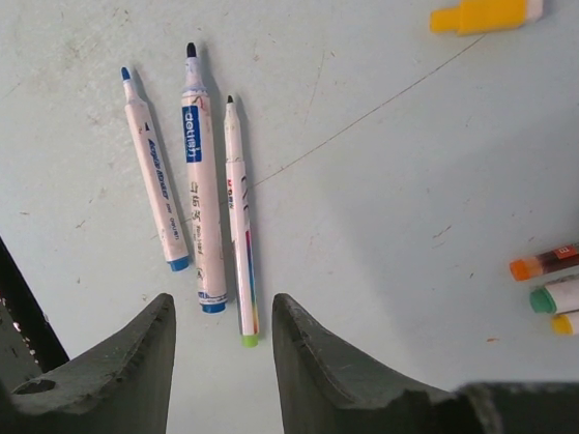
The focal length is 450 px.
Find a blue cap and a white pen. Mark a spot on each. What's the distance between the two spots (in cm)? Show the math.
Blue cap: pixel (179, 264), depth ≈ 24.6 cm
White pen: pixel (161, 196), depth ≈ 24.1 cm
Offset in the image plane ≈ 3.8 cm
Depth offset = 24.6 - 24.1 = 0.5 cm
Distance = √(offset in the image plane² + depth offset²) = √(3.8² + 0.5²) = 3.8 cm
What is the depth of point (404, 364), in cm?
23.2
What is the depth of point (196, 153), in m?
0.226
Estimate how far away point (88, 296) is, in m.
0.277
